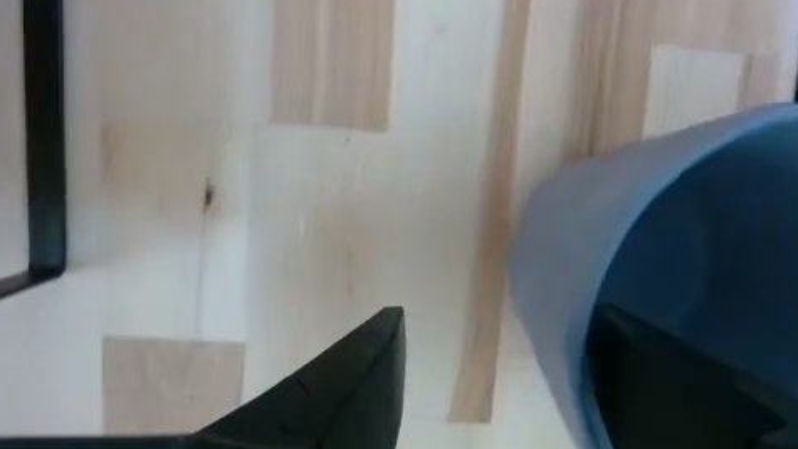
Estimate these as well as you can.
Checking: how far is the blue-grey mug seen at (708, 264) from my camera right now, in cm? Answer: approximately 18 centimeters
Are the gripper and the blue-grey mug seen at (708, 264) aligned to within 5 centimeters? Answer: nope
